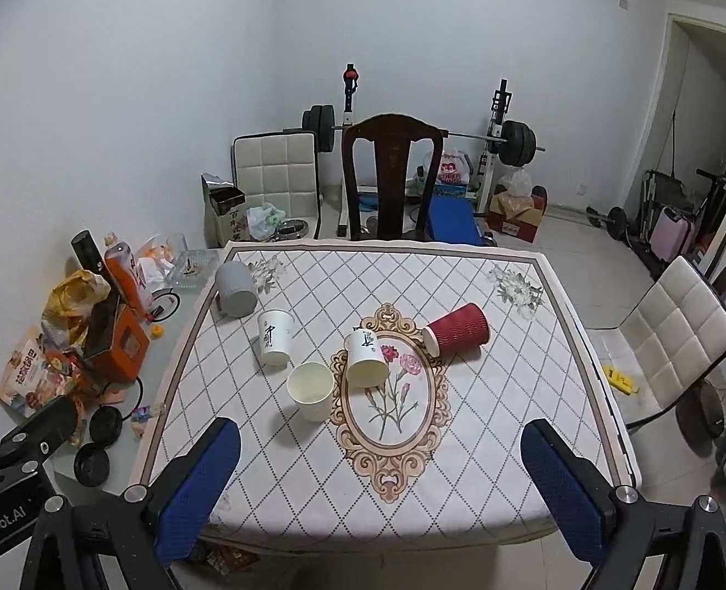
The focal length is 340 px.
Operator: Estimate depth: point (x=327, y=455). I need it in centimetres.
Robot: 49.1 cm
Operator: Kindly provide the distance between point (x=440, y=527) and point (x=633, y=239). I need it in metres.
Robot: 3.174 m
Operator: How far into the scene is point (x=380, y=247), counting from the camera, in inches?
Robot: 35.3 in
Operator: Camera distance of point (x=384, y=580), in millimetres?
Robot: 804 mm
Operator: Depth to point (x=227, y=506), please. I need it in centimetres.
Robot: 41.7 cm
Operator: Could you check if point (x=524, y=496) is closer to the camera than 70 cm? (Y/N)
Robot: Y
